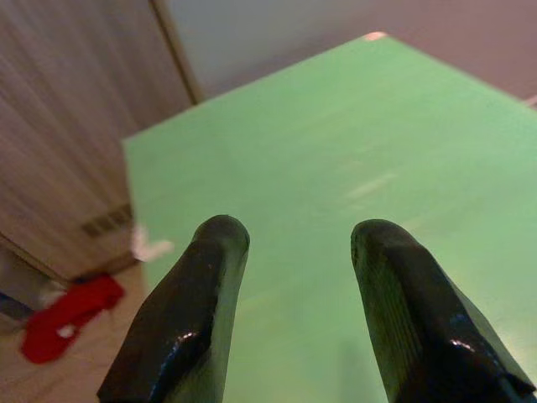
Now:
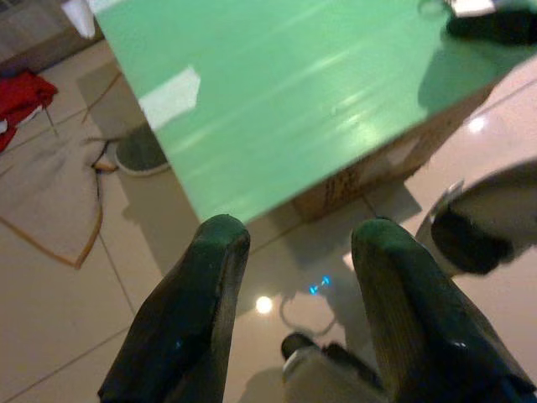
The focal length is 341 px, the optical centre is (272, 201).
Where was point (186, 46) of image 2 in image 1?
out of view
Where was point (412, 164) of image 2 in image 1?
out of view
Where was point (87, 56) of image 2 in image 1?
hidden
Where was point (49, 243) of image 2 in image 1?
out of view
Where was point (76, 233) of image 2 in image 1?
out of view
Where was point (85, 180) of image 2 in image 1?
out of view
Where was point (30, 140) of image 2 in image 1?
[89, 347]
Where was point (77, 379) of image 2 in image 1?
out of view
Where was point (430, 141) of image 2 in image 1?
out of view
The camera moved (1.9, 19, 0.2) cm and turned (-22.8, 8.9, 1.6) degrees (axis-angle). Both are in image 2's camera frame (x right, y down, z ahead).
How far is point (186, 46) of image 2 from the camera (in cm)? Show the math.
In image 1: out of view, so can't triangulate
Depth by eye ~ 26.3 cm
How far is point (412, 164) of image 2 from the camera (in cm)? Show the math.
In image 1: out of view, so can't triangulate
Depth by eye ~ 66.5 cm
